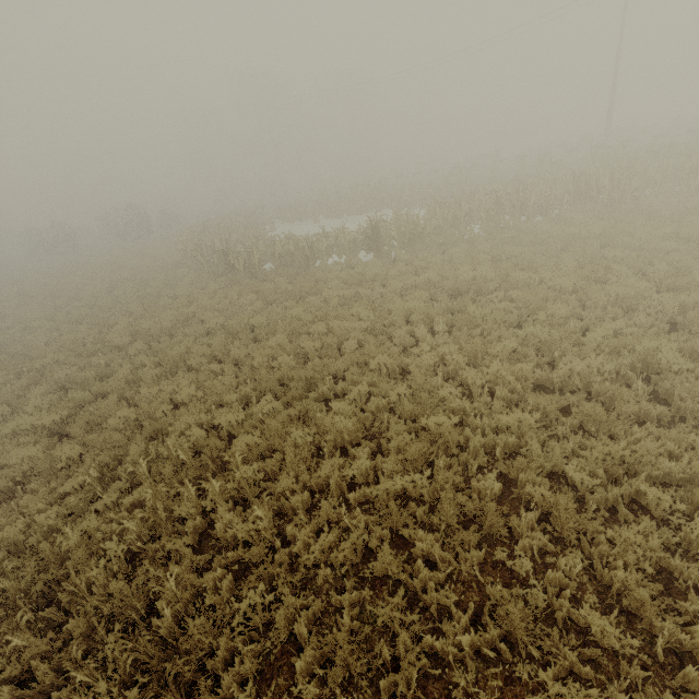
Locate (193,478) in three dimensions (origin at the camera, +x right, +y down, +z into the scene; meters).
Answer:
(-2.93, 2.43, 6.57)

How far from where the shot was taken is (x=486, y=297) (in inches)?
425

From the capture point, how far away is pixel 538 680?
3551 mm

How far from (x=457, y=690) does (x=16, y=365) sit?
635 inches

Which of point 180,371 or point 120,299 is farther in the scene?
point 120,299

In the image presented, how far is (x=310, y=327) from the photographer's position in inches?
446

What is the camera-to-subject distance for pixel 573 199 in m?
17.6

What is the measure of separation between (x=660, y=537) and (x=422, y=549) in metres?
2.93

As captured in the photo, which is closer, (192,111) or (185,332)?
(185,332)

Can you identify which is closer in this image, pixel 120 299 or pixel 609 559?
pixel 609 559

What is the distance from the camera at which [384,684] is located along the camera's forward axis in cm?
358

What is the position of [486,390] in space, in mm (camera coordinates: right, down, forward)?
(2722, 813, 6941)

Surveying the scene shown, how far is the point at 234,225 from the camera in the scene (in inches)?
1139

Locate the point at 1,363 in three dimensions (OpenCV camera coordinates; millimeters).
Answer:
(-13312, 522, 13375)

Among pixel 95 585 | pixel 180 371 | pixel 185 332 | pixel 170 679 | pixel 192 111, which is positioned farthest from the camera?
pixel 192 111

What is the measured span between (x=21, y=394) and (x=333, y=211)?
23.8 m

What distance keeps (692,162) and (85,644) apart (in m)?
26.5

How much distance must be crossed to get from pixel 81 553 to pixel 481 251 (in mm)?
14609

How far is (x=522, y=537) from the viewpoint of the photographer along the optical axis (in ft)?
15.2

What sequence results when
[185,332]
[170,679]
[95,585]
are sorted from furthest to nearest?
1. [185,332]
2. [95,585]
3. [170,679]

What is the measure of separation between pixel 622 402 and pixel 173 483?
8077 millimetres
